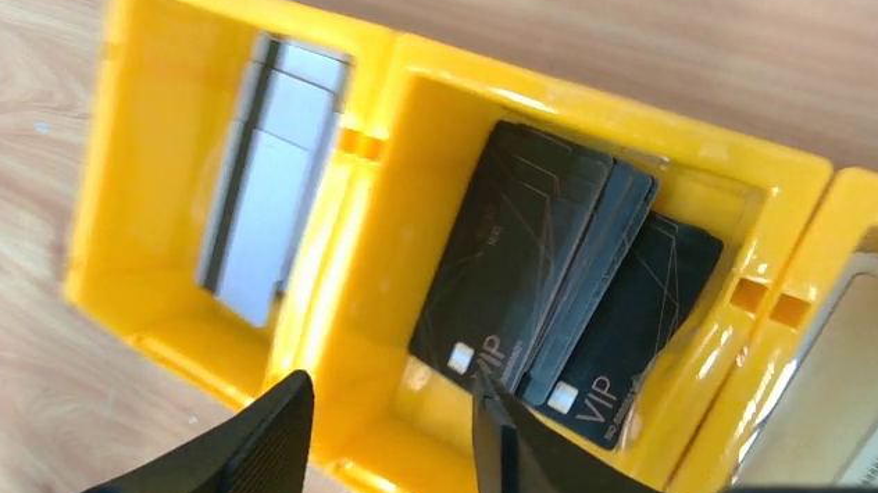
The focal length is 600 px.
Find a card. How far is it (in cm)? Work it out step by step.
Location: (666, 270)
Edge pixels: (598, 308), (664, 345)
Size in the image = √((664 - 598)² + (345 - 308)²) = 76 px
Physical size ≈ 2.7 cm
Distance = focal length · physical size / size in the image = 600 · 2.7 / 76 = 21.3 cm
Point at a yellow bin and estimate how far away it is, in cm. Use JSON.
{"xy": [432, 93], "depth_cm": 18.4}
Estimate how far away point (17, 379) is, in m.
0.413
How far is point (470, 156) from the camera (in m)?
0.229
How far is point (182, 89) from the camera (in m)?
0.250
